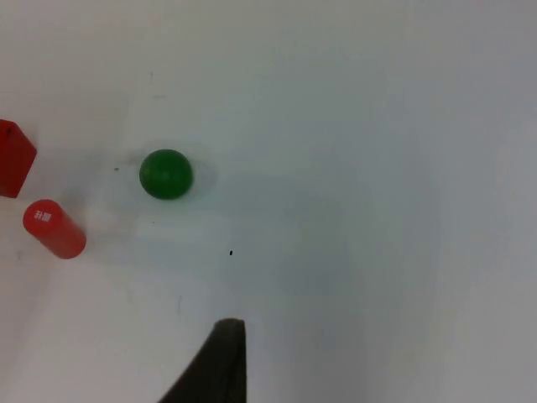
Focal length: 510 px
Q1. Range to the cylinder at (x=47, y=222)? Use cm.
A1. 38.2 cm.

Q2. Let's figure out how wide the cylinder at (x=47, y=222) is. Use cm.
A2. 2.8 cm.

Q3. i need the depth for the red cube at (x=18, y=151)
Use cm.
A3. 44.3 cm.

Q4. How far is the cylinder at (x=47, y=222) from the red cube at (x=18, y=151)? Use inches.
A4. 3.9 in.

